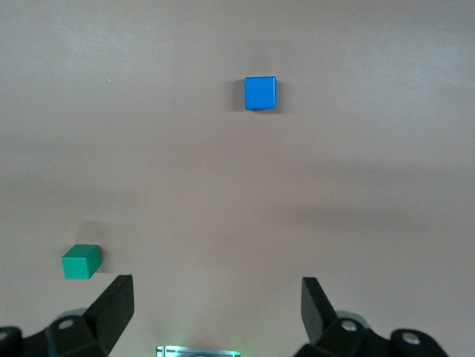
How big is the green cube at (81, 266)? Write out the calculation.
Actual size ≈ 6.7 cm
Edge pixels: (81, 245), (81, 279)
Apparent size = 279 − 245 = 34 px
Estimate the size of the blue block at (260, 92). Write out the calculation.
Actual size ≈ 5.0 cm
Edge pixels: (260, 76), (260, 109)
Apparent size = 109 − 76 = 33 px
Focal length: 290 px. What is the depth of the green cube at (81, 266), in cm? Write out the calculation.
Depth = focal length × actual size / apparent size = 290 × 6.7 / 34 = 57.1 cm
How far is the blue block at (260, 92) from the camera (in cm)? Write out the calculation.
Depth = focal length × actual size / apparent size = 290 × 5.0 / 33 = 43.9 cm
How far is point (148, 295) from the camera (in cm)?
62.8
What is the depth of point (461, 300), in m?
0.622
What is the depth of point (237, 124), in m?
0.520
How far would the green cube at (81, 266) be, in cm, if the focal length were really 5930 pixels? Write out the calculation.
Depth = focal length × actual size / apparent size = 5930 × 6.7 / 34 = 1168.6 cm
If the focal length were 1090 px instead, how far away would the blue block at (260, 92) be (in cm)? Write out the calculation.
Depth = focal length × actual size / apparent size = 1090 × 5.0 / 33 = 165.2 cm
